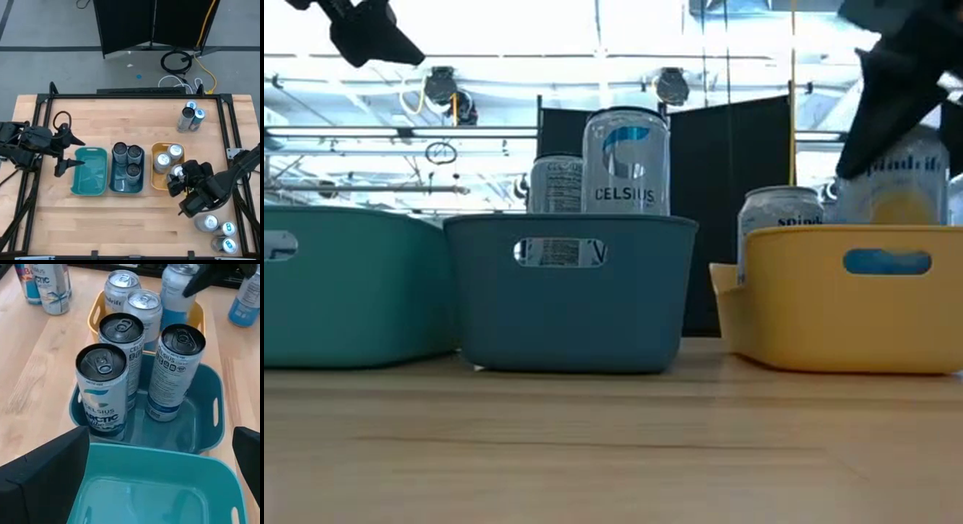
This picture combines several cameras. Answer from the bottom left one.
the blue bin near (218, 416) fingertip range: 23.8 cm
